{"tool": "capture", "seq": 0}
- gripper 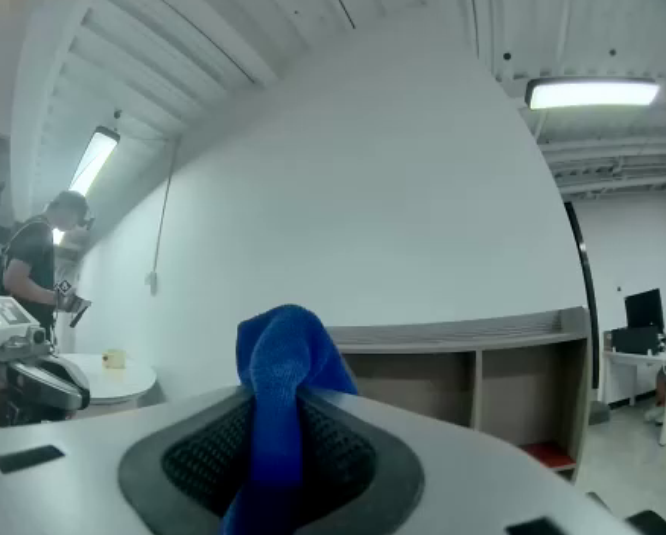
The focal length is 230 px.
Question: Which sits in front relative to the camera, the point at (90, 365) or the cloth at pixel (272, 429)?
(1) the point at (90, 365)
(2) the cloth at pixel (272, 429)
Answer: 2

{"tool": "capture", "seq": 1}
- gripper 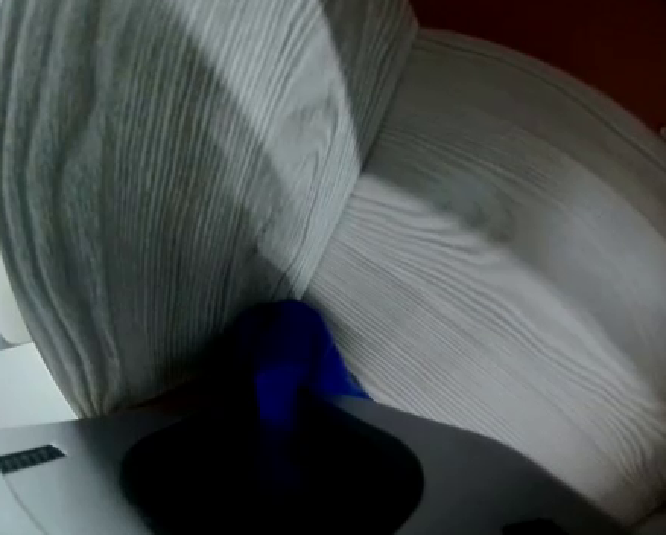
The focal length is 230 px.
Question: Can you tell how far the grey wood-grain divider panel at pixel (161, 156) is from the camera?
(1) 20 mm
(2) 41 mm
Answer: 2

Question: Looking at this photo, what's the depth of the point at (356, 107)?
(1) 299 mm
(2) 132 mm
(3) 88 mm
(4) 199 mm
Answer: 3

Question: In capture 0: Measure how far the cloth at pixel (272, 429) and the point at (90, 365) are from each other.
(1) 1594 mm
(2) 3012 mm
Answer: 1

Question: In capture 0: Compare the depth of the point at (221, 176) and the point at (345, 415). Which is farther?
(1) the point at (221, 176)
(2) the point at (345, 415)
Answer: 1

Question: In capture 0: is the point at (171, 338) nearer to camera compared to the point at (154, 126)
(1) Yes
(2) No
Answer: 1

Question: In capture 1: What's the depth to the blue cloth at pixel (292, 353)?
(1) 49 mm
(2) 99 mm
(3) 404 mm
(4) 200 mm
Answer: 2

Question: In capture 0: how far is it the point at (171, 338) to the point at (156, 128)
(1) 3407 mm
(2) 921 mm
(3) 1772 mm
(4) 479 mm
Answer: 3

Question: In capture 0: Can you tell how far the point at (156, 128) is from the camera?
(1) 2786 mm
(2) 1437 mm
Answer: 2

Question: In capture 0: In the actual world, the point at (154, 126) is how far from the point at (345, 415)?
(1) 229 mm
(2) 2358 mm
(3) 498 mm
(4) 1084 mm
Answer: 2

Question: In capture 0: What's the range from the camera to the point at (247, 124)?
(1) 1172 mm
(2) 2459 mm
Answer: 1

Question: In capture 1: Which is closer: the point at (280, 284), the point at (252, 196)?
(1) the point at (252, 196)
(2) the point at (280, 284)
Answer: 1

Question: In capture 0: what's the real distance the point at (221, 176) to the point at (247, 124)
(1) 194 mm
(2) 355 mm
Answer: 2

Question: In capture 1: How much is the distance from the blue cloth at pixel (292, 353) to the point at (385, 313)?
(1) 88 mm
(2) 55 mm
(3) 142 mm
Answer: 2

